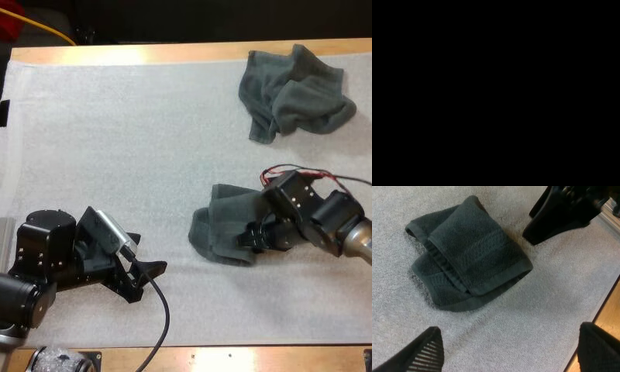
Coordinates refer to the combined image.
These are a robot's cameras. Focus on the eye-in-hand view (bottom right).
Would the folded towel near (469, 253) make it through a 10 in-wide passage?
yes
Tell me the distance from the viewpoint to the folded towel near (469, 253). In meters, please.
around 0.340 m
